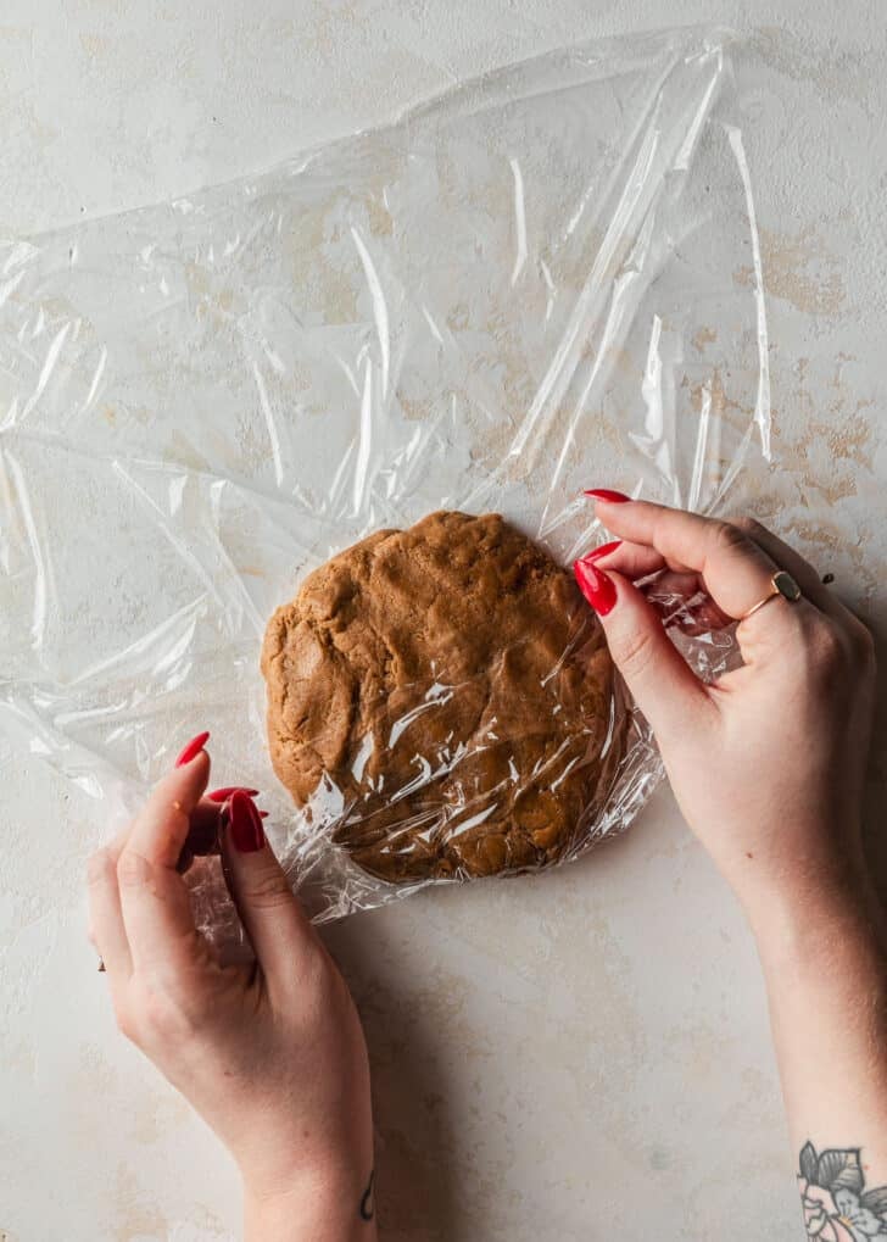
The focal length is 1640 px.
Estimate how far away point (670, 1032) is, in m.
0.688
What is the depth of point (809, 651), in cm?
61.2
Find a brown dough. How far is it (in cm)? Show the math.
Pixel: (444, 701)
Endpoints: (350, 549), (546, 864)
Span in pixels = sqrt((546 - 350)^2 + (864 - 549)^2) = 371 px
Actual span ≈ 15.0 cm
Depth = focal length * actual span / span in pixels = 1640 * 15.0 / 371 = 66.3 cm
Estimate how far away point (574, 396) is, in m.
0.689
